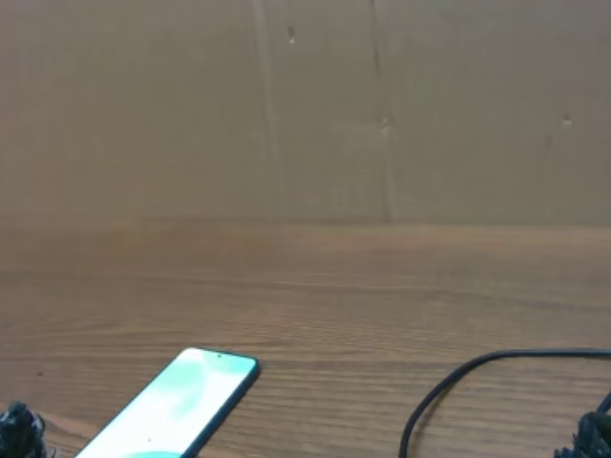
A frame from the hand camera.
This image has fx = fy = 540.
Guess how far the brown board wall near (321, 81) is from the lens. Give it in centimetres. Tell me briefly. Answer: 62.2 cm or so.
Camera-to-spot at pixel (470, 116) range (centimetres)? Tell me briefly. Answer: Approximately 57.3 cm.
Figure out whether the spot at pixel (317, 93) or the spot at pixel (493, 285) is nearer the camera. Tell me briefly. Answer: That would be the spot at pixel (493, 285).
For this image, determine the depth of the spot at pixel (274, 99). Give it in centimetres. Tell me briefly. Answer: It's about 65.3 cm away.
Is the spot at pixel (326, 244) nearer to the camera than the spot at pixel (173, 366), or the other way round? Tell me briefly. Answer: The spot at pixel (173, 366) is nearer the lens.
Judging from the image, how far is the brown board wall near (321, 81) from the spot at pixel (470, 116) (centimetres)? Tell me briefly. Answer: roughly 17.3 cm
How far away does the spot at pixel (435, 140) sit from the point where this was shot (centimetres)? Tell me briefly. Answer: Looks like 59.7 cm.
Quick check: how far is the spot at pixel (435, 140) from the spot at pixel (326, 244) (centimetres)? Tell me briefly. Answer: 17.0 cm
